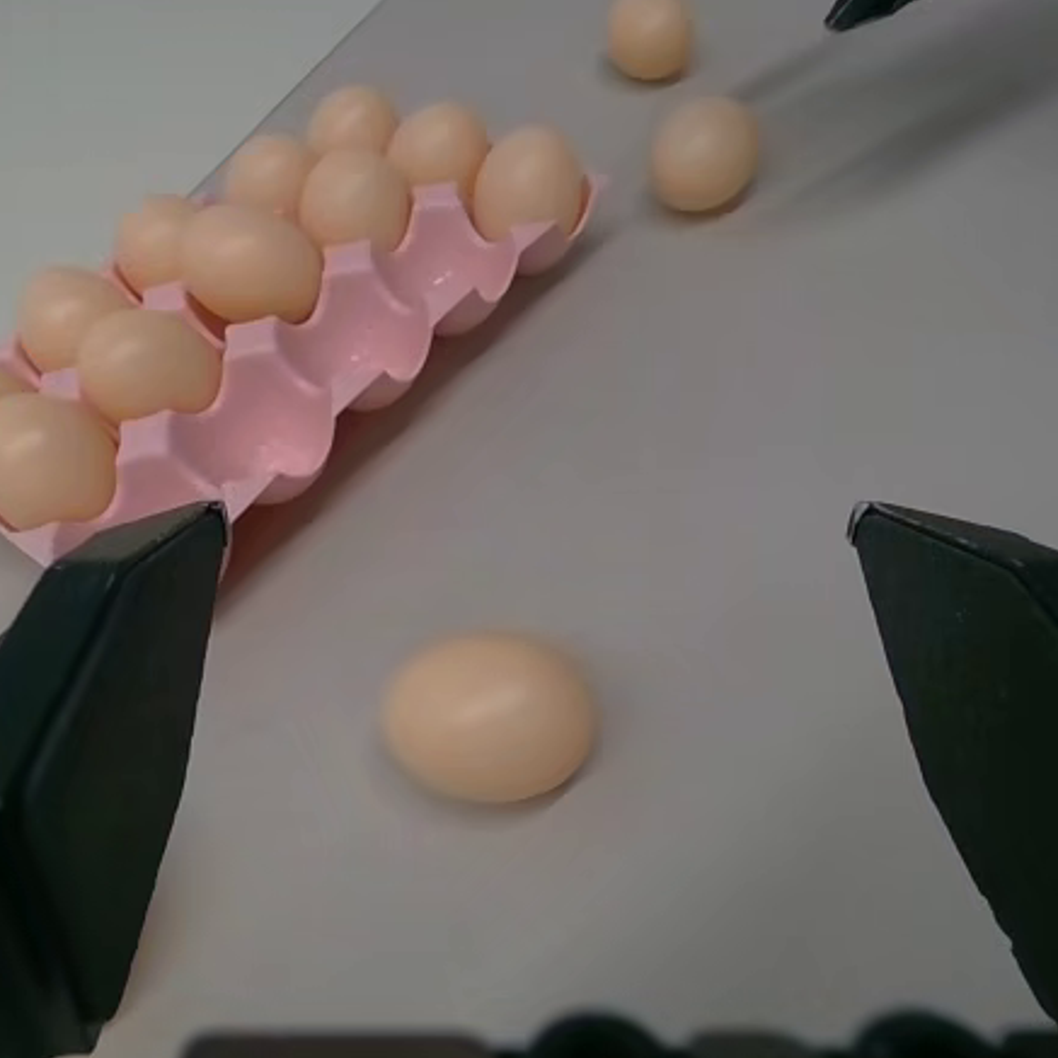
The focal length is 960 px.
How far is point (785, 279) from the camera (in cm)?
33.2
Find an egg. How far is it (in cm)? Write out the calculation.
Location: (487, 715)
Endpoints: (383, 719), (596, 719)
Size in the image = 596 − 383 = 213 px
Physical size ≈ 4.9 cm
Distance from the camera = focal length × physical size ÷ size in the image = 960 × 4.9 ÷ 213 = 22.1 cm
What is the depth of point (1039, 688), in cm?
7.0
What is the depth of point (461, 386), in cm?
32.6
